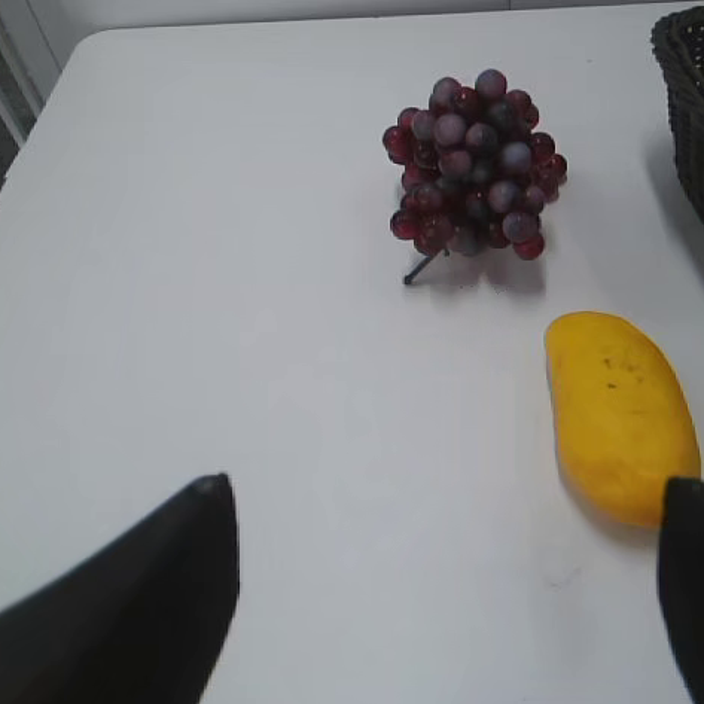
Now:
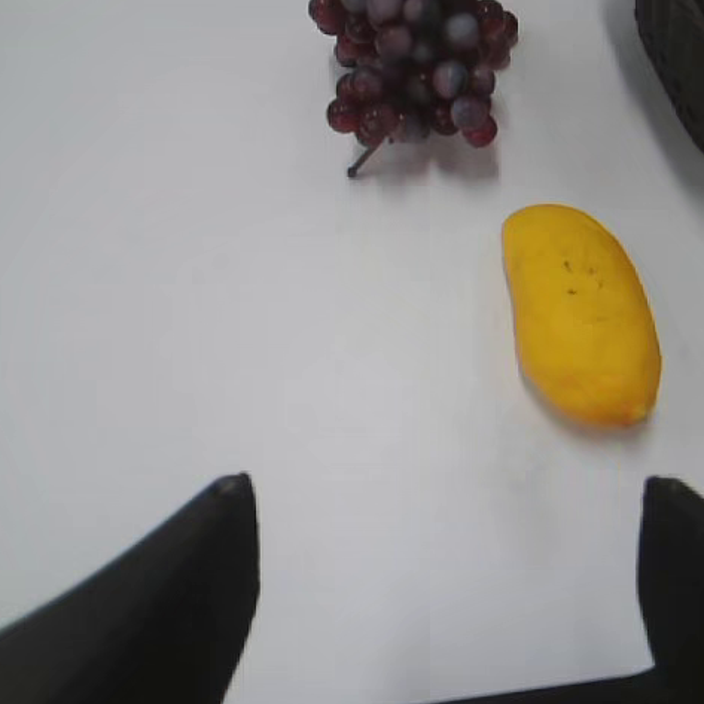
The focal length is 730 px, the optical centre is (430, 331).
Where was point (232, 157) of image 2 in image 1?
[300, 261]
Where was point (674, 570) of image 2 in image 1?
on the gripper
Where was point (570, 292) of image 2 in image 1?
[610, 386]
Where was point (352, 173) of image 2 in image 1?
[407, 281]
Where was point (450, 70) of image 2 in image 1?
[504, 187]
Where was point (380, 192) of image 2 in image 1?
[432, 300]
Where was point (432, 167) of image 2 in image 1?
[482, 280]
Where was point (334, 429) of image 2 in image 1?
[370, 511]
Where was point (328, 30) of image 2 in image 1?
[397, 159]
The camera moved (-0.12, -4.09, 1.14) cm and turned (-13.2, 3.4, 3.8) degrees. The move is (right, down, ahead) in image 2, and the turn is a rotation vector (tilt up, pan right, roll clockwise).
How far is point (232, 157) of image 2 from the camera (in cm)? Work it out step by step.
Match in image 1: (300, 261)
Lens distortion: small
Corrected for the turn = (300, 261) rotated by (13.2, -3.4, -3.8) degrees = (236, 93)
Shift in y = 93 - 157 = -64 px
Pixels from centre = 93 - 331 = -238 px
Depth = (focal length · move down - pixels from centre · move ahead) / shift = (730 · (-4.09) - (-238) · 1.14) / (-64) = (-2985.7 - (-271.32)) / (-64) = -2714.38 / (-64) = 42.4 cm
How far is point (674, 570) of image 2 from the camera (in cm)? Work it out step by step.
Match in image 1: it moves with the camera, so can't triangulate
Estimated depth ≈ 10.2 cm
